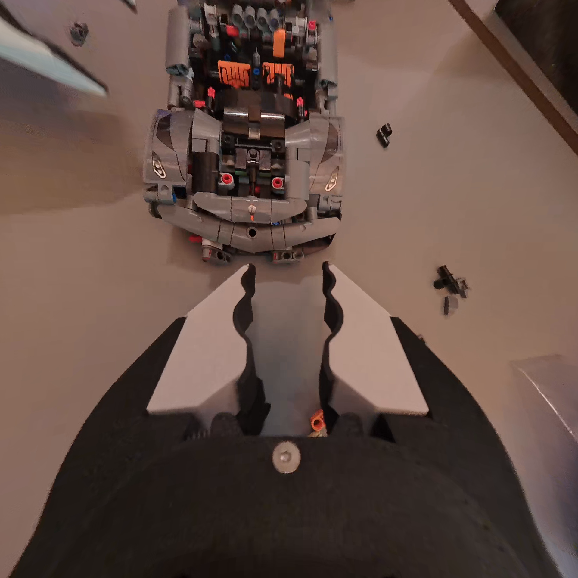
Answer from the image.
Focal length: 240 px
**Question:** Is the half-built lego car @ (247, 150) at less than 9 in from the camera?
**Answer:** Yes.

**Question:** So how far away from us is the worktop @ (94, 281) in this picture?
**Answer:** 6.6 in.

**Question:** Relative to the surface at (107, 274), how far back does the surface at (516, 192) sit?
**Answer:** 1.9 in.

